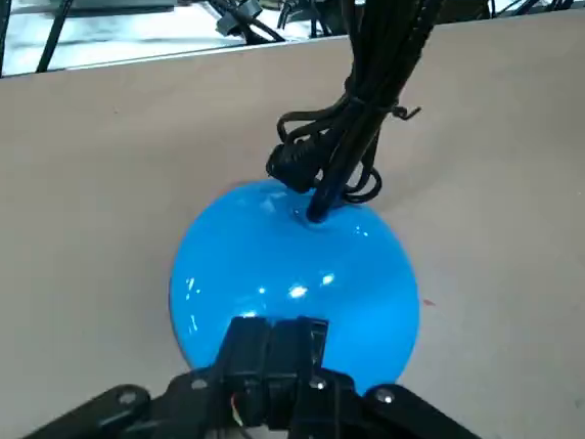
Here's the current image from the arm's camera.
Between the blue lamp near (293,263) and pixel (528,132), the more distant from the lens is pixel (528,132).
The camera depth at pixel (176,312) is 0.200 meters.
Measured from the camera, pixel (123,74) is 0.275 meters away.
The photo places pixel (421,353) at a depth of 0.224 meters.
